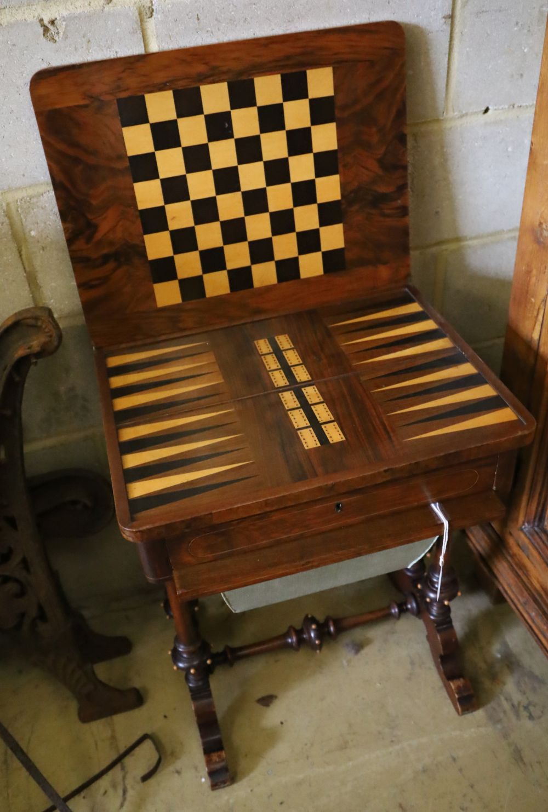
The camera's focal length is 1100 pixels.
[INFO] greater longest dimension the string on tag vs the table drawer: table drawer
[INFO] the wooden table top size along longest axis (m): 0.55
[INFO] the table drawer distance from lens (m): 1.51
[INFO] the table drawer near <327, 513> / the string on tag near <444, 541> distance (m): 0.23
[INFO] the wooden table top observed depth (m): 1.57
